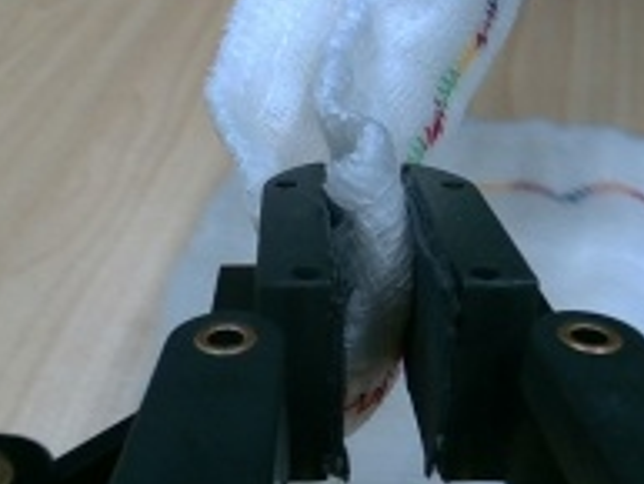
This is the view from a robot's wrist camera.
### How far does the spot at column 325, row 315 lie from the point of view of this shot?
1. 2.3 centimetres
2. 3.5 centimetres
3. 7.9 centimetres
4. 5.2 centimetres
3. 7.9 centimetres

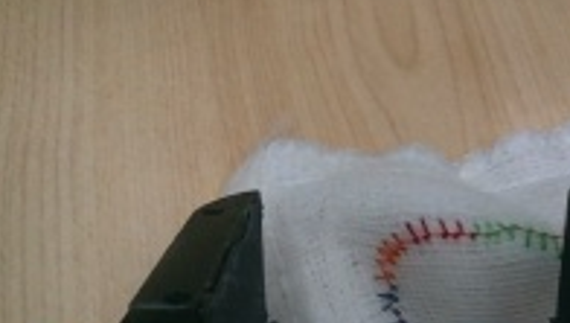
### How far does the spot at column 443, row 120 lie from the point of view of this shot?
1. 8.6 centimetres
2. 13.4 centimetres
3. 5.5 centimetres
2. 13.4 centimetres

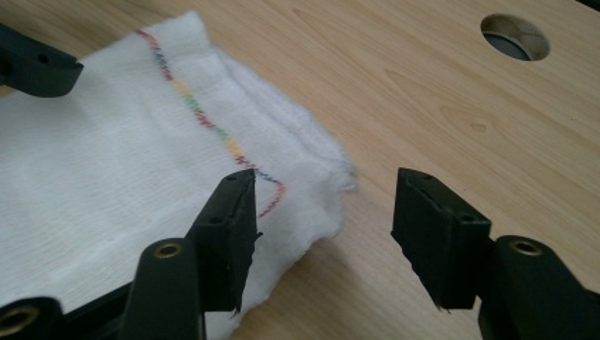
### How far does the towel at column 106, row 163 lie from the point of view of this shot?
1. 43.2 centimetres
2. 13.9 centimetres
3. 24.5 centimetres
2. 13.9 centimetres

